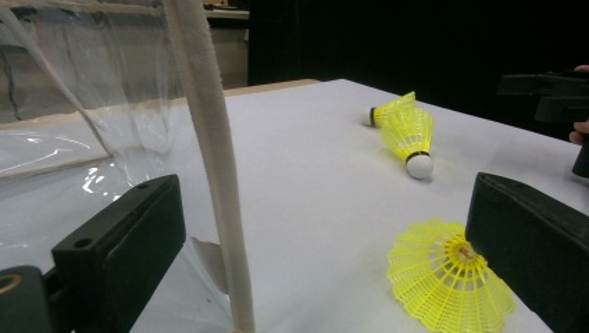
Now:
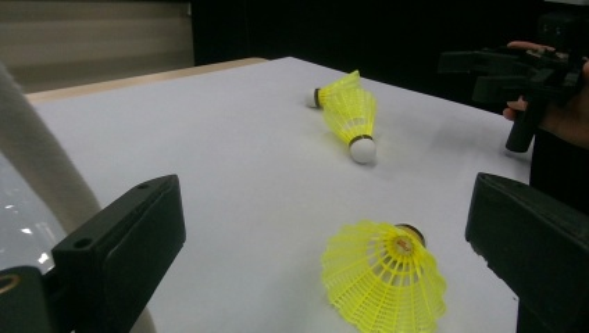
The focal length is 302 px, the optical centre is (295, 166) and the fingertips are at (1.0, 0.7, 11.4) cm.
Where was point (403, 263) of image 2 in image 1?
[465, 270]
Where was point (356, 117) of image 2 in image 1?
[413, 134]
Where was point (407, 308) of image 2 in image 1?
[472, 310]
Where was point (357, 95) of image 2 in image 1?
[415, 113]
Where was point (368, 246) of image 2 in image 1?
[432, 249]
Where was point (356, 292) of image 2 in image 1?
[419, 291]
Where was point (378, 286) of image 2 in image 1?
[440, 288]
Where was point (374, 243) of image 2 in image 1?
[437, 248]
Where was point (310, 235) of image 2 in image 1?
[372, 238]
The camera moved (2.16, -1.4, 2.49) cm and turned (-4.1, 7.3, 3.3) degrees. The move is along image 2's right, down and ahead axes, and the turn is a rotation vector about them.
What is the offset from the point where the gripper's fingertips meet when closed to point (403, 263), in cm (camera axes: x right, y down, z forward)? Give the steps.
Same point in image 1: (465, 270)
Lens distortion: small
Corrected for the turn = (465, 270) rotated by (4.1, -7.3, -3.3) degrees = (419, 233)
Shift in y = 233 - 263 = -30 px
Pixels from centre = 233 - 166 = 67 px
Depth = (focal length · move down - pixels from centre · move ahead) / shift = (302 · (-1.4) - 67 · 2.49) / (-30) = (-422.8 - 166.83) / (-30) = -589.63 / (-30) = 19.7 cm
Right of the camera = (x - centre x) · depth / focal length = (403 - 295) · 19.7 / 302 = 7.0 cm
Down from the camera = (y - centre y) · depth / focal length = (263 - 166) · 19.7 / 302 = 6.3 cm
From the fingertips = (right, down, depth) - fingertips = (7.0, 6.3, 19.7) - (1.0, 0.7, 11.4) = (6.0, 5.6, 8.3) cm
Between the fingers? no
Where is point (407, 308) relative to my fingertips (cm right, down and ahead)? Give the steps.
Same point in image 1: (472, 310)
Lens distortion: small
Corrected for the turn = (472, 310) rotated by (4.1, -7.3, -3.3) degrees = (426, 268)
Shift in y = 268 - 308 = -40 px
Pixels from centre = 268 - 166 = 102 px
Depth = (focal length · move down - pixels from centre · move ahead) / shift = (302 · (-1.4) - 102 · 2.49) / (-40) = (-422.8 - 253.98) / (-40) = -676.78 / (-40) = 16.9 cm
Right of the camera = (x - centre x) · depth / focal length = (407 - 295) · 16.9 / 302 = 6.3 cm
Down from the camera = (y - centre y) · depth / focal length = (308 - 166) · 16.9 / 302 = 7.9 cm
From the fingertips = (right, down, depth) - fingertips = (6.3, 7.9, 16.9) - (1.0, 0.7, 11.4) = (5.3, 7.2, 5.5) cm
Between the fingers? no
